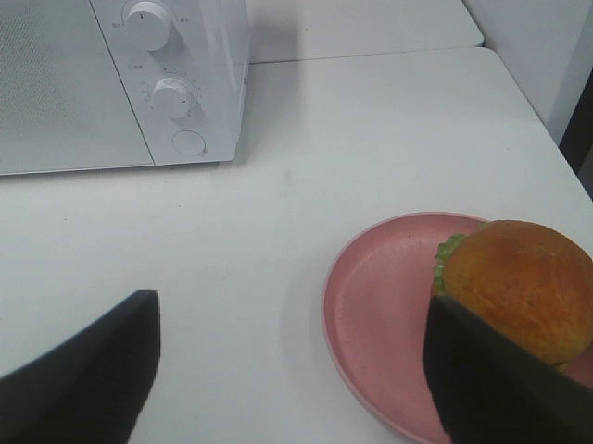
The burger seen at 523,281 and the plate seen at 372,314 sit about 13.9 cm from each other.
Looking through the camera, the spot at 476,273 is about 30.1 cm away.
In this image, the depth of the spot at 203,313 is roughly 41.2 cm.
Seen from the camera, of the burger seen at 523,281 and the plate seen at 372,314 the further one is the plate.
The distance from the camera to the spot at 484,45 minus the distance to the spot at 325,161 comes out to 16.0 cm.
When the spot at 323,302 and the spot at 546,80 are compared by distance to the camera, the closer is the spot at 323,302.
